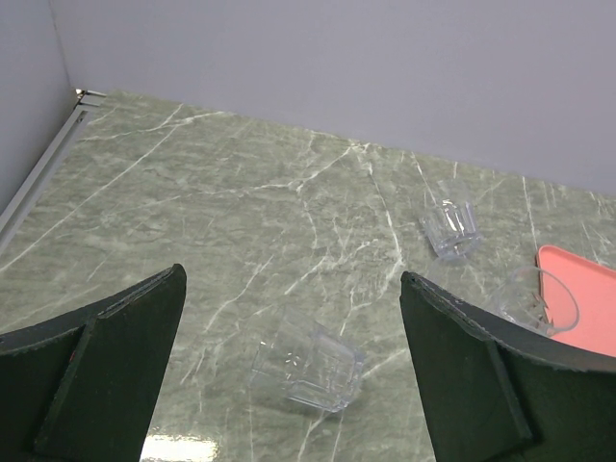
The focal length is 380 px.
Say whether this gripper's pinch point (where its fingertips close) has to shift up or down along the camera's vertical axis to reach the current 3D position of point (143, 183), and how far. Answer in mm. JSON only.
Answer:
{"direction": "up", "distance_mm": 85}

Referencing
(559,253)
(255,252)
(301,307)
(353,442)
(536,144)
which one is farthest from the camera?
(536,144)

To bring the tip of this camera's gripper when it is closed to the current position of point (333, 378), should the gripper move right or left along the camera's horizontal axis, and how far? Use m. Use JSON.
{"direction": "right", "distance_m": 0.034}

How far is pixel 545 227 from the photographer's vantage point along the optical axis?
0.658 m

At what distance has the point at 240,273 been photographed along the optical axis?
45.3 centimetres

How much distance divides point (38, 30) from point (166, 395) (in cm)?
50.0

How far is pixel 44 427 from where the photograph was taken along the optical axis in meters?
0.072

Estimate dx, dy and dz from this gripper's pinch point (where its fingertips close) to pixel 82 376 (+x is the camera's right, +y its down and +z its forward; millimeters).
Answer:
(-44, 14, -66)

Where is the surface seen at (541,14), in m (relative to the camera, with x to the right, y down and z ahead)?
(0.329, -0.306, 0.522)

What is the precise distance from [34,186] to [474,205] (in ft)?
2.168

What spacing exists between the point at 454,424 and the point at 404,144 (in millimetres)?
653

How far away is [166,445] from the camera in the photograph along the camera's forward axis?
32.8 cm

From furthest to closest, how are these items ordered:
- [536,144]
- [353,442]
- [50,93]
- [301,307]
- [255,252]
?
[536,144]
[50,93]
[255,252]
[301,307]
[353,442]

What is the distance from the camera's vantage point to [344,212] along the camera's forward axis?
560 mm

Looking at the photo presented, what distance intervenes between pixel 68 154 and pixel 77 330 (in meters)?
0.516

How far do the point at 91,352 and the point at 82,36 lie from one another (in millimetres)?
632

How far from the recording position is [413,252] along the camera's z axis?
1.780ft

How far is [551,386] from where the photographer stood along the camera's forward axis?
0.057m

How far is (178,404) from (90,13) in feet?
1.765

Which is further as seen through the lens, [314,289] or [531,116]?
[531,116]

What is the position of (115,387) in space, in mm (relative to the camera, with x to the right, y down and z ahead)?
(-50, 40, 98)

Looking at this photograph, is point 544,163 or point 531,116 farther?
point 544,163

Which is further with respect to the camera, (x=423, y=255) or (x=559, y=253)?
(x=559, y=253)

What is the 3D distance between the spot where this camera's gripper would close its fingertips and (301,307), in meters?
0.303

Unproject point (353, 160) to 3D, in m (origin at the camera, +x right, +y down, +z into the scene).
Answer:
(0.080, -0.125, 0.645)

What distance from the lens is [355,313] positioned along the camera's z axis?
1.500 feet

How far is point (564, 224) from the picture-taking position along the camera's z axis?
2.218 ft
